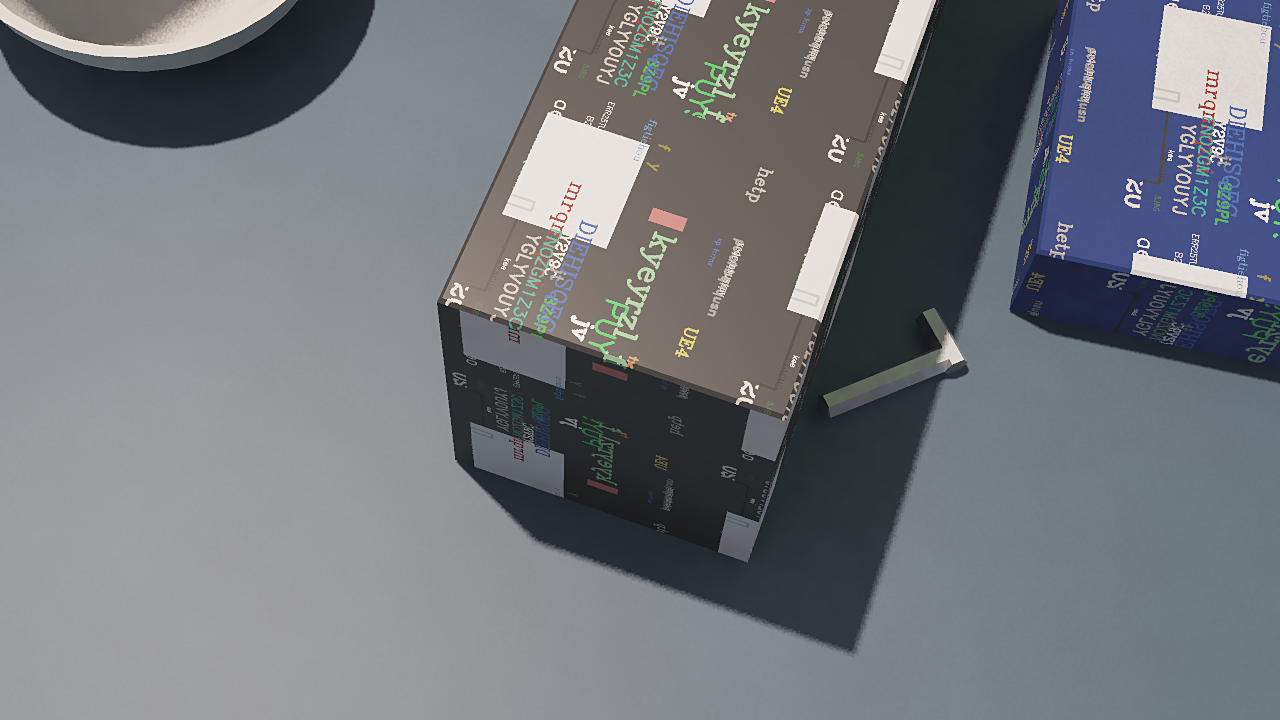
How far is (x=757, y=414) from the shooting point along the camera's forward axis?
1.156 ft

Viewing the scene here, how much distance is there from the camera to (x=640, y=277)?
36.1 cm

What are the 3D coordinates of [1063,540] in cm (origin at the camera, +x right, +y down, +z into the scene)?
(9.4, 4.0, 42.5)

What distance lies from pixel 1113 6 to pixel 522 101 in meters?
0.144

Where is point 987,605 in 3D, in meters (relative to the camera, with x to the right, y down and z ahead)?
(0.076, 0.054, 0.418)

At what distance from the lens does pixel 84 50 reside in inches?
17.12

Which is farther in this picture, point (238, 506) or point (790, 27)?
point (238, 506)

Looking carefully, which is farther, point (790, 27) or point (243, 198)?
point (243, 198)

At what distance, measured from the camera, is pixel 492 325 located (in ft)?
1.177

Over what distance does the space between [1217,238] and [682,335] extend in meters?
0.142

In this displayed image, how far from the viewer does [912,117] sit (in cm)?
47.3

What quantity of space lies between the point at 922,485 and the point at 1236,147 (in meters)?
0.107

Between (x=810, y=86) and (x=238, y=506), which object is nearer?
(x=810, y=86)

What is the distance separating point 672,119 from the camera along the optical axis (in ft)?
1.238

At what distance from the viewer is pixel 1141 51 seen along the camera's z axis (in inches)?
17.67

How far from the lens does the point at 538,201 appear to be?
1.207ft

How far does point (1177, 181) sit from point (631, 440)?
14.5 centimetres

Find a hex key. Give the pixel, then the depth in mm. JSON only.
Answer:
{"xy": [902, 371], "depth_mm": 436}
